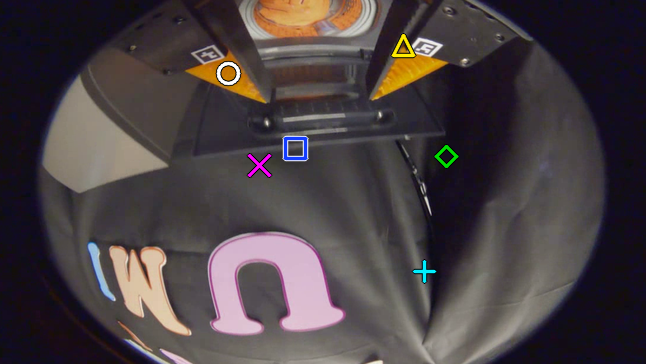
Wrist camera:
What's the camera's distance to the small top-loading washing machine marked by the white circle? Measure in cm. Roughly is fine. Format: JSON {"estimate_cm": 9}
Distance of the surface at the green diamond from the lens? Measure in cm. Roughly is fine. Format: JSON {"estimate_cm": 33}
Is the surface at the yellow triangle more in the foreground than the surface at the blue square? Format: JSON {"estimate": true}
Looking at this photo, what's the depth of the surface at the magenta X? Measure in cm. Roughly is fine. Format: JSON {"estimate_cm": 48}
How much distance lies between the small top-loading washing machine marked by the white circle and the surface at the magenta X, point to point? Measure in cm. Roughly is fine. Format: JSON {"estimate_cm": 41}
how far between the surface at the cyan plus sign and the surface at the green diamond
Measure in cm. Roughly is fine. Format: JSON {"estimate_cm": 29}
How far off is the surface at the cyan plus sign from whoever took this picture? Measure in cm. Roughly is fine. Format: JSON {"estimate_cm": 35}
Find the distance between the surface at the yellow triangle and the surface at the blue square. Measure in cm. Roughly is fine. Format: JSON {"estimate_cm": 47}
